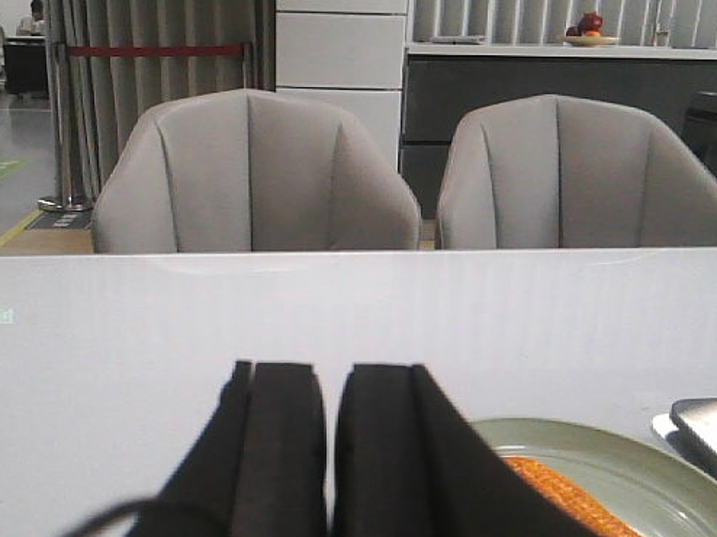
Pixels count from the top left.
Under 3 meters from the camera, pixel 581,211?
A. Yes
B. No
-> A
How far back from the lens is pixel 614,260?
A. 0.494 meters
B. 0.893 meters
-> B
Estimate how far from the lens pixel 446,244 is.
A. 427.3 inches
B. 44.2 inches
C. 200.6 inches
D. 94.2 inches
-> B
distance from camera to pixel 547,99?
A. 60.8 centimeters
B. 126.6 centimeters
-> B
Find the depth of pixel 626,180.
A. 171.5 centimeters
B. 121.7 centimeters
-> B
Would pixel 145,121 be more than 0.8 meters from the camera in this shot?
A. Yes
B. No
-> A
